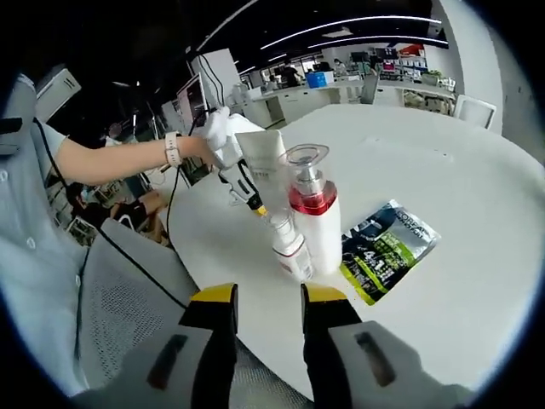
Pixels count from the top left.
Q: Quick one: the dark foil sachet near (388, 252) or the tall tube near (264, 153), which is farther out from the camera?
A: dark foil sachet
Q: the depth at the pump bottle near (313, 217)? I need it in cm.
A: 15.1
Q: I need the depth offset of the surface at (261, 104) relative to the surface at (258, 208), please. I need it in cm.
A: 299.7
Q: Tell me the distance between the dark foil sachet near (388, 252) and the small tube near (289, 247). I need it in cm.
A: 15.2
Q: Find the depth of the small tube near (289, 247). I need it in cm.
A: 16.3
Q: Tell me the distance from the camera to the surface at (385, 126). I need it in cm.
A: 52.9
Q: What's the depth of the surface at (333, 252) in this frame? I need it in cm.
A: 18.8
